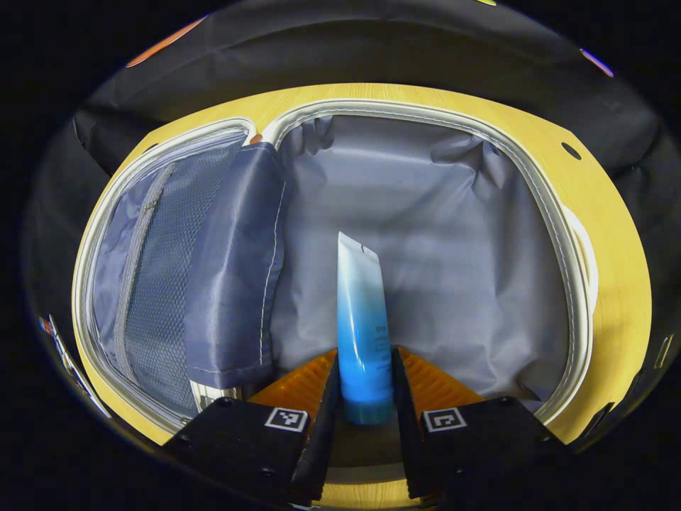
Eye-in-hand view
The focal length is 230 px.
Please identify which of the suitcase at pixel <417, 235> and the tube at pixel <361, 319> is nearest the camera.
The tube is nearer.

Compute the depth of the point at <305, 196> in camera coordinates. Give it in centimeters. No need to be exact.
16 cm or so.

Checking: how far is the point at <396, 357> from my camera right now, in centimeters? No need to be exact.
I'd estimate 12 cm.

Report the depth value at the point at <202, 204>. Give it in centimeters. No need to be exact.
The point at <202, 204> sits about 13 cm away.

Report the point-to-point distance between the point at <371, 228> and the tube at pixel <361, 319>. Give it in centimeters. No need to be exact.
The distance is about 8 cm.

How much is the distance from the suitcase at pixel <417, 235> to the point at <328, 129>, in centimeters? No need to be exact.
It comes to 12 cm.

what is distance of the point at <291, 237> to the camera
Give it in centimeters. No need to be exact.
About 15 cm from the camera.

